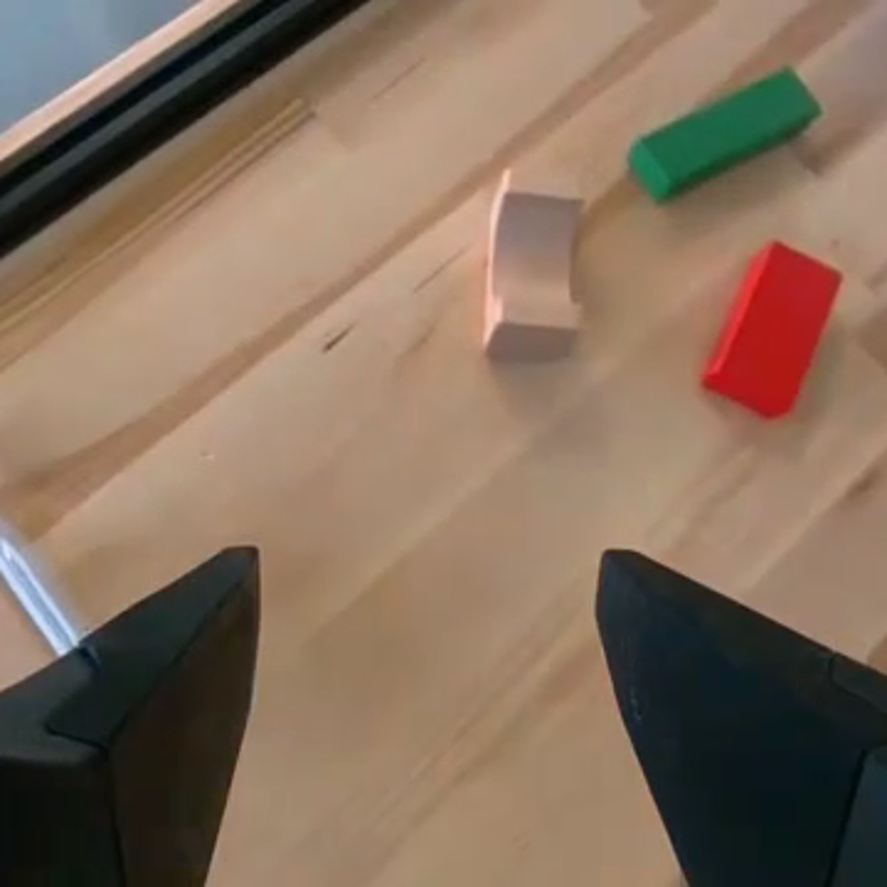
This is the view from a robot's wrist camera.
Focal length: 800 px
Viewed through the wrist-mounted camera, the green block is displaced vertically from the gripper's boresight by 7.5 centimeters up.
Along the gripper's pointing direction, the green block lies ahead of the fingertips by 25.0 centimeters.
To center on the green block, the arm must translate right.
